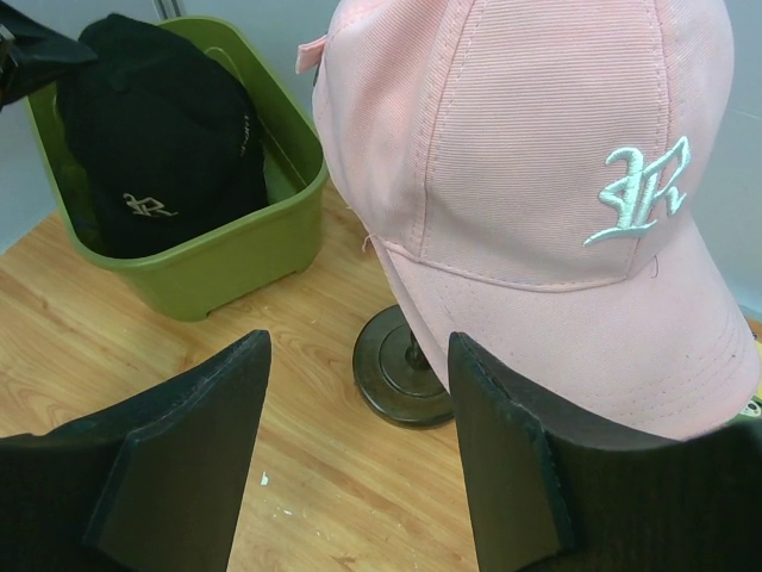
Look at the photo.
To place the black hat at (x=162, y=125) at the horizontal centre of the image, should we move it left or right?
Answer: right
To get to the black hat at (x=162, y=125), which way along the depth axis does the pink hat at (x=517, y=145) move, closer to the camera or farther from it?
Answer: farther
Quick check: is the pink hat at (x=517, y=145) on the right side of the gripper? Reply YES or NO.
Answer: YES
